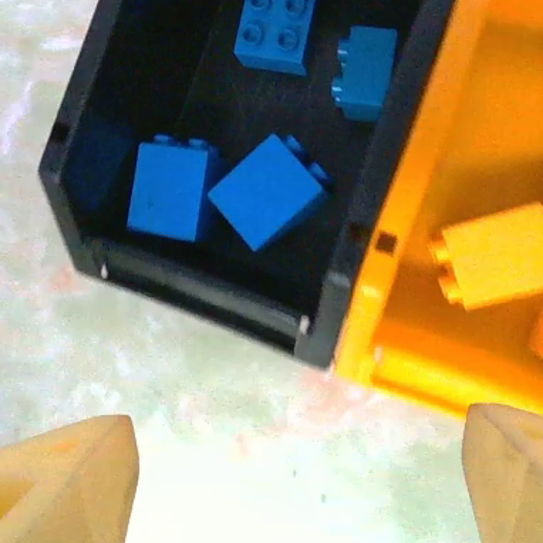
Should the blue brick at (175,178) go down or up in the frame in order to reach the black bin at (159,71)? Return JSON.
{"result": "up"}

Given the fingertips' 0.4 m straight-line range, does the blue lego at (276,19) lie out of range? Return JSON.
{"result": false}

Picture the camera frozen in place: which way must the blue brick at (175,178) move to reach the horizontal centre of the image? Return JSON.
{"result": "right"}

